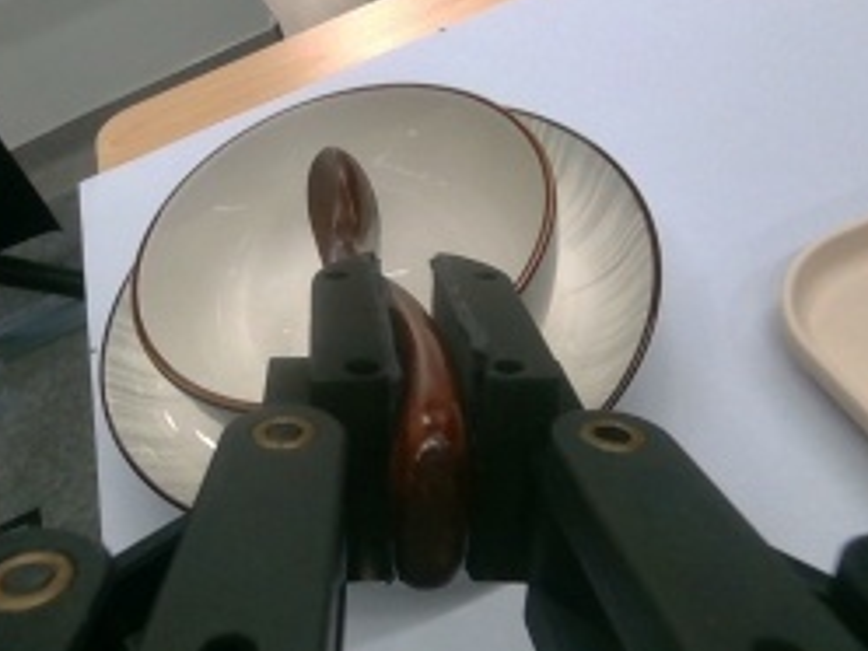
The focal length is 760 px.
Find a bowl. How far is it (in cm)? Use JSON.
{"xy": [449, 155], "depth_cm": 22.4}
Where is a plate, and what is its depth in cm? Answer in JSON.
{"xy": [596, 323], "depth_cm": 22.4}
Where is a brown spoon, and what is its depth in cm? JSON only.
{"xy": [428, 453], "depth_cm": 8.5}
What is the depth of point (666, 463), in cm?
7.2
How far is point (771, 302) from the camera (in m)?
0.233
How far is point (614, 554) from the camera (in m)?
0.062
